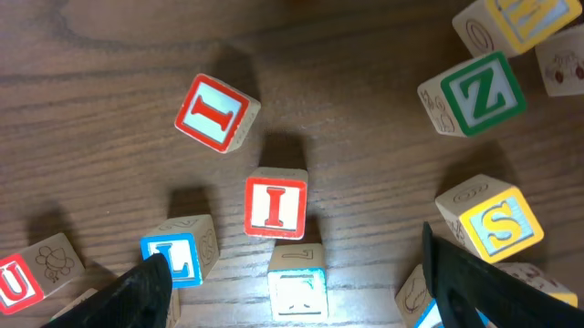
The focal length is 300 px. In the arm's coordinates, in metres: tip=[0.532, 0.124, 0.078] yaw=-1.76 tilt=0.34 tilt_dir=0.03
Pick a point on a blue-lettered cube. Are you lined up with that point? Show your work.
Blue-lettered cube: at (297, 276)
Where the gripper would land: (297, 223)
Offset right in the image ~ 0.000 m
Offset up in the image ~ -0.028 m
Image right, in the arm's axes = (cos(yaw), sin(yaw)) = (cos(-1.76), sin(-1.76)) = (-0.188, -0.982)
Image up, in the arm's axes = (-sin(yaw), cos(yaw)) = (0.982, -0.188)
Move = offset right * image right + offset up * image up = 0.000 * (-0.188, -0.982) + (-0.028) * (0.982, -0.188) = (-0.027, 0.005) m
Target = tip + move = (0.532, 0.124) + (-0.027, 0.005) = (0.505, 0.129) m
Distance to move = sqrt((-0.027)**2 + 0.005**2) = 0.027 m
Lined up (within 0.02 m)? 0.027 >= 0.02, so no
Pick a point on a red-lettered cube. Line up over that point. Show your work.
Red-lettered cube: at (276, 186)
Where the gripper would land: (297, 223)
Offset right in the image ~ -0.010 m
Offset up in the image ~ 0.019 m
Image right, in the arm's axes = (cos(yaw), sin(yaw)) = (cos(-1.76), sin(-1.76)) = (-0.188, -0.982)
Image up, in the arm's axes = (-sin(yaw), cos(yaw)) = (0.982, -0.188)
Move = offset right * image right + offset up * image up = -0.010 * (-0.188, -0.982) + 0.019 * (0.982, -0.188) = (0.021, 0.006) m
Target = tip + move = (0.532, 0.124) + (0.021, 0.006) = (0.553, 0.130) m
Distance to move = sqrt(0.021**2 + 0.006**2) = 0.022 m
Lined up before the move (within 0.02 m)? 0.022 >= 0.02, so no
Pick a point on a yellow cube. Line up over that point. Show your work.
Yellow cube: at (484, 208)
Where the gripper would land: (297, 223)
Offset right in the image ~ 0.089 m
Offset up in the image ~ 0.010 m
Image right, in the arm's axes = (cos(yaw), sin(yaw)) = (cos(-1.76), sin(-1.76)) = (-0.188, -0.982)
Image up, in the arm's axes = (-sin(yaw), cos(yaw)) = (0.982, -0.188)
Move = offset right * image right + offset up * image up = 0.089 * (-0.188, -0.982) + 0.010 * (0.982, -0.188) = (-0.007, -0.089) m
Target = tip + move = (0.532, 0.124) + (-0.007, -0.089) = (0.525, 0.035) m
Distance to move = sqrt((-0.007)**2 + (-0.089)**2) = 0.089 m
Lined up before the move (within 0.02 m)? 0.089 >= 0.02, so no
